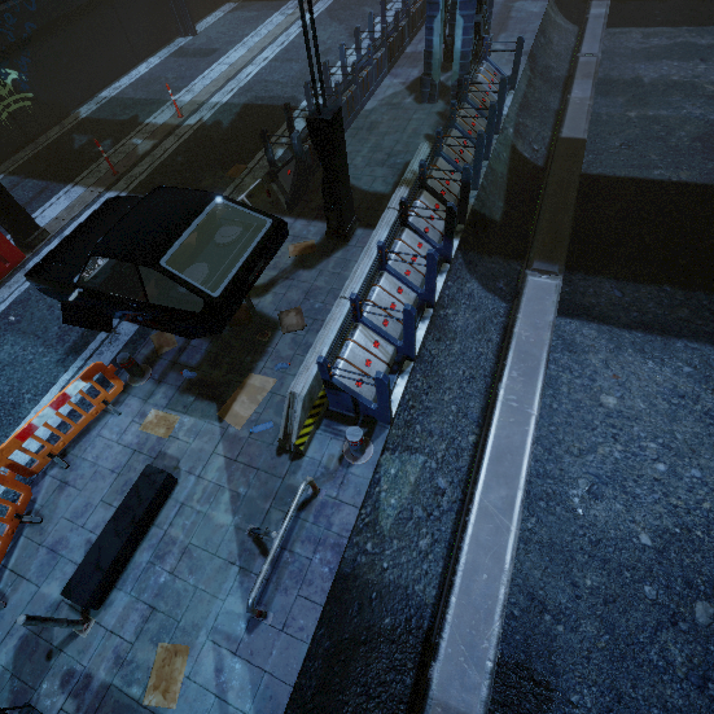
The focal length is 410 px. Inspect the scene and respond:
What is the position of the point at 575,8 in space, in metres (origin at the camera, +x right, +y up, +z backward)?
(8.65, 13.83, -17.14)

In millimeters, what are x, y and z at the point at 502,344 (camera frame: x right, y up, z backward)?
(2807, 238, -8234)

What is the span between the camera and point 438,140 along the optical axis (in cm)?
877

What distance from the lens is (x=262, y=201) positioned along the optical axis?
10.1 m

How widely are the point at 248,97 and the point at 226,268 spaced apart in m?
10.7

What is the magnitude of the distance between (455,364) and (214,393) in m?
4.32

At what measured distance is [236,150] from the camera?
1167 cm

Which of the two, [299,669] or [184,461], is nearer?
[299,669]

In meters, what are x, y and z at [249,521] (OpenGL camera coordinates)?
(-1.50, -2.29, -5.64)

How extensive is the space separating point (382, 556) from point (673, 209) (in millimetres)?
10209

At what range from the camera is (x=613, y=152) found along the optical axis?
11.5 meters

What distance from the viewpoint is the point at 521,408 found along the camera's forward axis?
664 cm

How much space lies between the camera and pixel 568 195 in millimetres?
9566

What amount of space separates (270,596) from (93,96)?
18.6m

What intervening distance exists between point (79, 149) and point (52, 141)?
60.6 inches

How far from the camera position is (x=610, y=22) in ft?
53.6

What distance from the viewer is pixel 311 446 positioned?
621 cm

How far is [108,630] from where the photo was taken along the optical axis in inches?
197

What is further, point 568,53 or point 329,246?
point 568,53

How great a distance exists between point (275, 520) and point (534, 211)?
9279 millimetres

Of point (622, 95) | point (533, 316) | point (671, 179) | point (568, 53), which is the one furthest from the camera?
point (568, 53)

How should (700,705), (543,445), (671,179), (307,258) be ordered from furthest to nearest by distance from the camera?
(671,179) → (307,258) → (543,445) → (700,705)

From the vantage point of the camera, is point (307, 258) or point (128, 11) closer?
point (307, 258)
